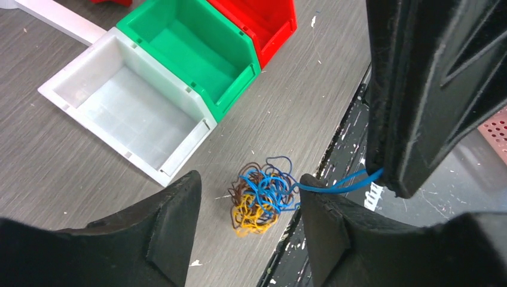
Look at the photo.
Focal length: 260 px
Q1. From this photo, how wide is the shallow white plastic tray @ (115, 89)? Answer in a sentence.
A1. A grasp on the shallow white plastic tray @ (115, 89) requires a jaw opening of about 11.9 centimeters.

Q2. Quick one: the shallow white plastic tray @ (115, 89) or the red bin @ (263, 17), which is farther out from the camera? Answer in a sentence.
A2. Between the shallow white plastic tray @ (115, 89) and the red bin @ (263, 17), the one that lies farther from the camera is the red bin.

